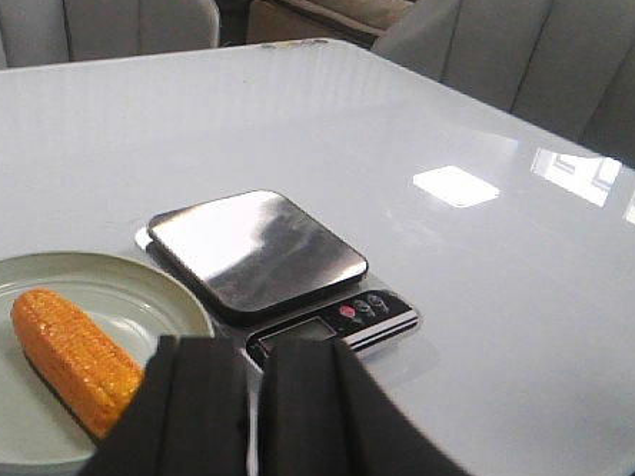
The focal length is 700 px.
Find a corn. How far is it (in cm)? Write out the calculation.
Pixel: (93, 376)
Edges: (47, 380), (98, 328)
Size in the image = √((98 − 47)² + (380 − 328)²) = 73 px
Physical size ≈ 4.2 cm
Distance from the camera = focal length × physical size / size in the image = 700 × 4.2 / 73 = 40.3 cm
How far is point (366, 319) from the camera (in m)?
0.51
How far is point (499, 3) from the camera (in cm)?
115.5
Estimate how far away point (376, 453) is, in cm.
7.8
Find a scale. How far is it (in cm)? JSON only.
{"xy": [275, 276], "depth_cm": 51.5}
